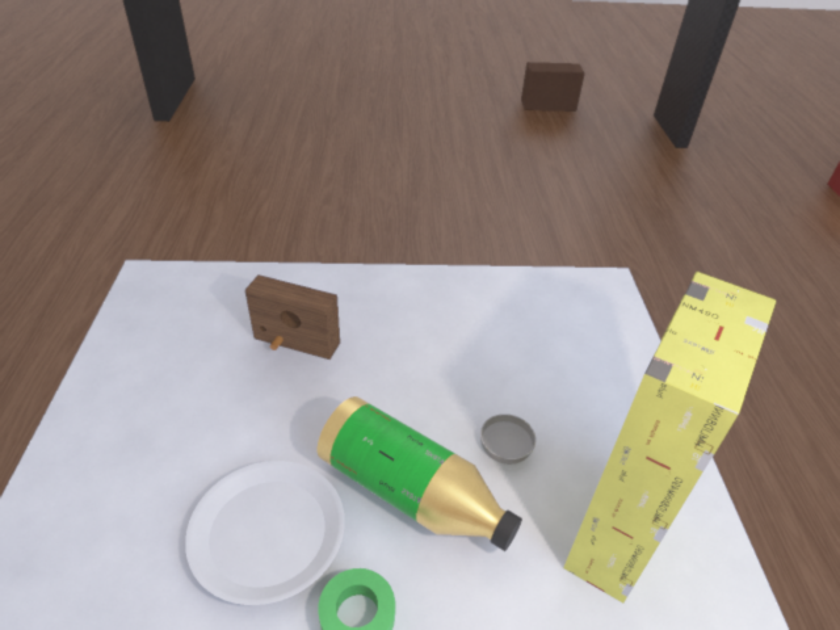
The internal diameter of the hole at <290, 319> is 0.024 m.
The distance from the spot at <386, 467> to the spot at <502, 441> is 0.140 m.
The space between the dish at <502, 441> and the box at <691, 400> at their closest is 0.070 m.
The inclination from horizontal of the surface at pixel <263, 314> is 90 degrees.
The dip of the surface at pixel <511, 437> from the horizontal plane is 0 degrees.
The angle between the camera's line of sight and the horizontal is 42 degrees.
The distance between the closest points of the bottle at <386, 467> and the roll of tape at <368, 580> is 0.052 m.
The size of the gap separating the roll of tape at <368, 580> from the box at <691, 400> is 0.143 m.
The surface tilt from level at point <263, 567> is 0 degrees.
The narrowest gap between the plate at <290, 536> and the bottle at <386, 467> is 0.011 m.
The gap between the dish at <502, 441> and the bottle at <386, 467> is 0.043 m.
